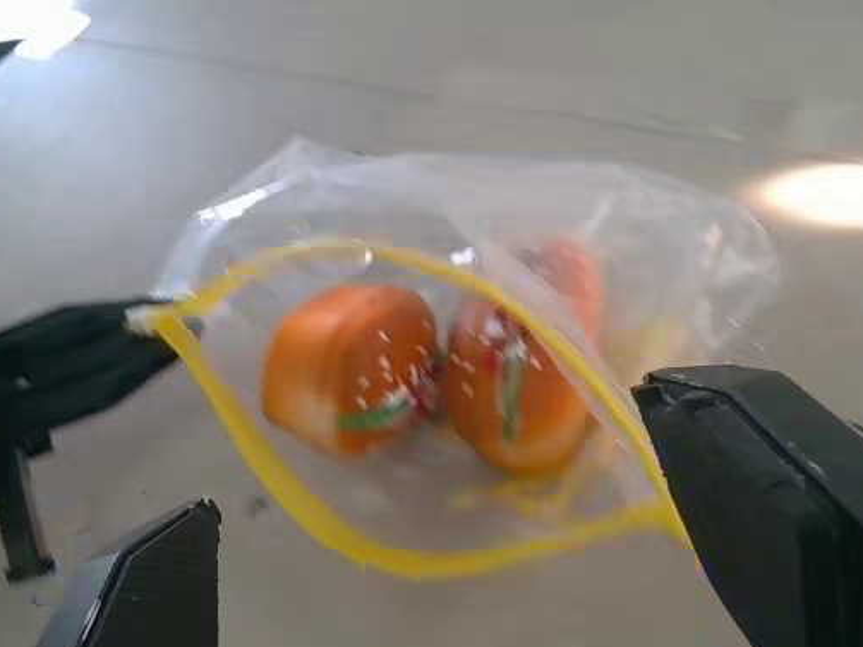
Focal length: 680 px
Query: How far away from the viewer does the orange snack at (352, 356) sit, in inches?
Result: 8.2 inches
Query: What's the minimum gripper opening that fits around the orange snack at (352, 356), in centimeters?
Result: 5.5 centimeters
